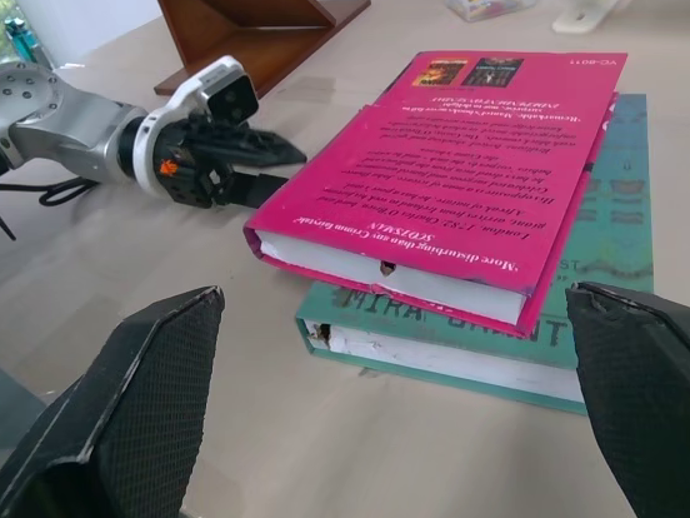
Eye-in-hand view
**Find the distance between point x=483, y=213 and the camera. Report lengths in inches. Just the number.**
9.2

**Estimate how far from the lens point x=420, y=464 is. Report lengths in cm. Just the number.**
21.6

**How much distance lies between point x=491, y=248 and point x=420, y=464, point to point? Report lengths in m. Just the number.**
0.099

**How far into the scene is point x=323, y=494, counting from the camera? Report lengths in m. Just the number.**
0.217

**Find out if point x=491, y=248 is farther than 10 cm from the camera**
yes

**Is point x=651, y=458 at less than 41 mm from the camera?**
no

